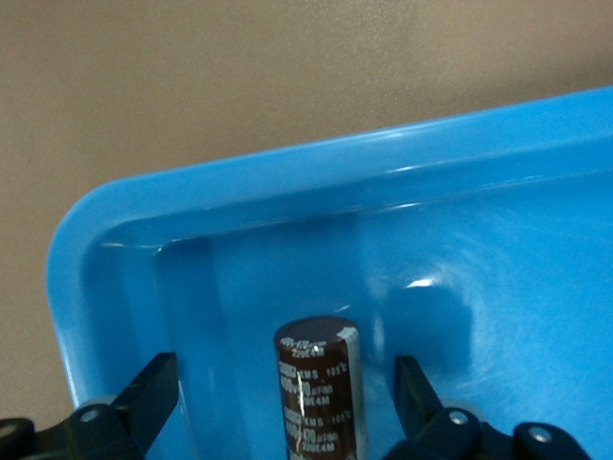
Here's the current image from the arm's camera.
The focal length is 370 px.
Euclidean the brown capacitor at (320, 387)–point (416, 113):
10 centimetres
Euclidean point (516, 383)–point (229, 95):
16 centimetres
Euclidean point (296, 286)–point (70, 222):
8 centimetres
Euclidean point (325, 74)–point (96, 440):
13 centimetres
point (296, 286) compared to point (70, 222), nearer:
point (70, 222)
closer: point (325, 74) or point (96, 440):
point (96, 440)
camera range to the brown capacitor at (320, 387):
12 centimetres
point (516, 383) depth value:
14 centimetres
